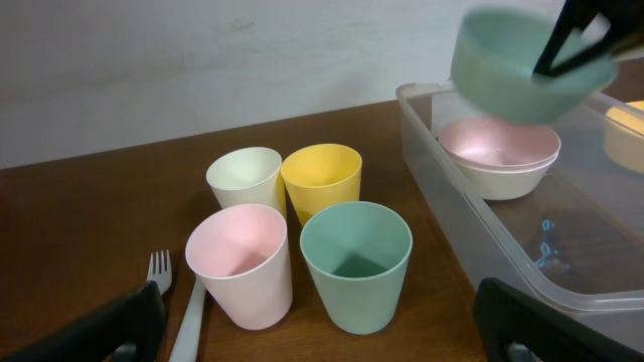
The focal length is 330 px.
**If the teal cup @ [356, 234] and the pink cup @ [237, 259] swapped places, which way would the pink cup @ [237, 259] have to move across the image, left or right?**
right

**Looking from the bottom of the picture upward, is the yellow cup @ [323, 167] seen earlier than the pink cup @ [237, 259]?**
no

**To increase the gap between the pink cup @ [237, 259] and the teal cup @ [356, 234] by moving only the pink cup @ [237, 259], do I sweep it left or right in the image?**
left

